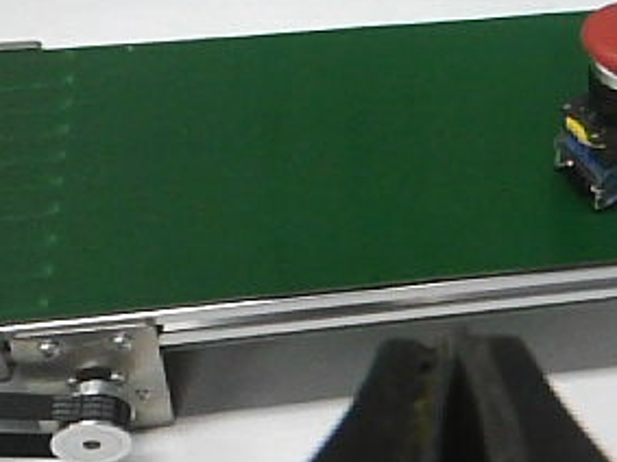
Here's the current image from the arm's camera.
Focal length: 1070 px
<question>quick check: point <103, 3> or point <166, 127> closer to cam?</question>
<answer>The closer one is point <166, 127>.</answer>
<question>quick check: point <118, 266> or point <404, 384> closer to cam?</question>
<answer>The closer one is point <404, 384>.</answer>
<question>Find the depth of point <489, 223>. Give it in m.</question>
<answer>It's 0.405 m away.</answer>
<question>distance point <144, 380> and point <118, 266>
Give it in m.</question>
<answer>0.043 m</answer>
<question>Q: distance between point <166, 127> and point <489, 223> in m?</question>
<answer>0.140 m</answer>
